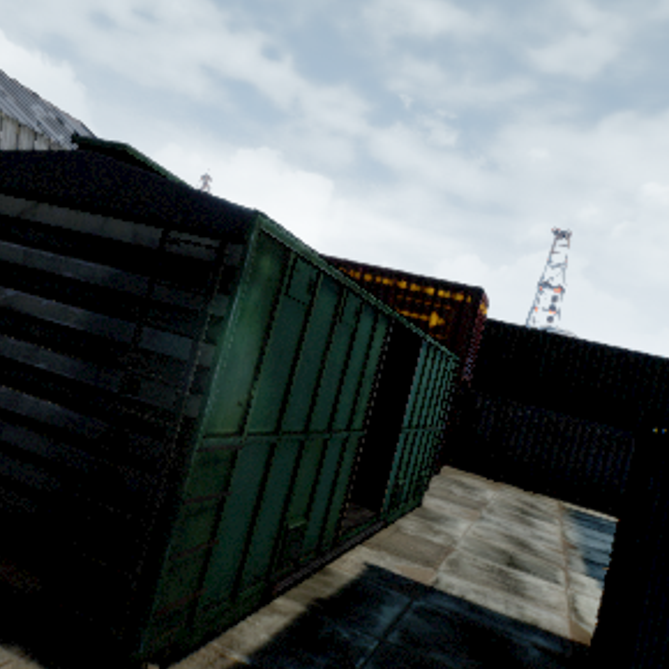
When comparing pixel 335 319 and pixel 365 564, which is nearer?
pixel 335 319

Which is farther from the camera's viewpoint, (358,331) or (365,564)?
(365,564)

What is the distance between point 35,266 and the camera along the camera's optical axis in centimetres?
567

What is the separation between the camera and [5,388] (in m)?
5.61

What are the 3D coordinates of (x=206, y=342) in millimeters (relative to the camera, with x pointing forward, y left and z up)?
(5276, 944, -46)

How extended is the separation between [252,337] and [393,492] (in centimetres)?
815

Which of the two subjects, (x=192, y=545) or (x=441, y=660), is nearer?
(x=192, y=545)

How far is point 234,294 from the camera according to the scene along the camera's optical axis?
516 cm

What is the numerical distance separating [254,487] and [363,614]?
2836 millimetres

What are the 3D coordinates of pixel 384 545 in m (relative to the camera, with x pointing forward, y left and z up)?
(12.37, -0.73, -3.36)

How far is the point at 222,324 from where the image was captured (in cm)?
516

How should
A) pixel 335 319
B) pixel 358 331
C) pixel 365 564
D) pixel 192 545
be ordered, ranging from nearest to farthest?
1. pixel 192 545
2. pixel 335 319
3. pixel 358 331
4. pixel 365 564

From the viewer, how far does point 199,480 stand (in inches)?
214

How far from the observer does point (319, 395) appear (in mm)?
7642

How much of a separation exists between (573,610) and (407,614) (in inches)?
154

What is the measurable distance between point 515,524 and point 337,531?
399 inches

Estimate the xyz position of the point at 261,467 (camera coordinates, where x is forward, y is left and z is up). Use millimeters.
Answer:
(6651, 679, -1159)

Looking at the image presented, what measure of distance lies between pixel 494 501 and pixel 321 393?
1569cm

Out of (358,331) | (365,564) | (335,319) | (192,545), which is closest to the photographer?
(192,545)

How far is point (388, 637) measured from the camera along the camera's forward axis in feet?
26.6

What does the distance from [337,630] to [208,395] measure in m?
3.84

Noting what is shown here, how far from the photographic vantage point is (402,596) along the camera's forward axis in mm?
9791

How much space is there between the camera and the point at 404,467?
45.9ft
